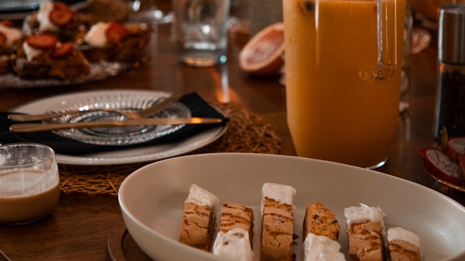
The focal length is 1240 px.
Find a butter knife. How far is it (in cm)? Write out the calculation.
Position in the image: (110, 124)
Opposite edges: (10, 128), (222, 119)
Apparent span = √((222 - 10)² + (128 - 119)²) = 212 px
True span ≈ 23.6 cm
Depth = focal length · true span / apparent span = 1240 · 23.6 / 212 = 138.0 cm
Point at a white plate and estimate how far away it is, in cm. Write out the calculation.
Position in the image: (125, 152)
Opposite edges: (11, 109), (211, 141)
Apparent span = √((211 - 11)² + (141 - 109)²) = 203 px
True span ≈ 22.1 cm
Depth = focal length · true span / apparent span = 1240 · 22.1 / 203 = 135.0 cm
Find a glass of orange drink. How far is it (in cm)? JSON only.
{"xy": [342, 35], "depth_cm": 126.4}
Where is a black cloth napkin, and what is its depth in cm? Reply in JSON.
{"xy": [87, 148], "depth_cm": 132.4}
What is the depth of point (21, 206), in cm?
117.9
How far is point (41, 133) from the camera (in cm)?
135.8
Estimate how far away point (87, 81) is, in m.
1.64
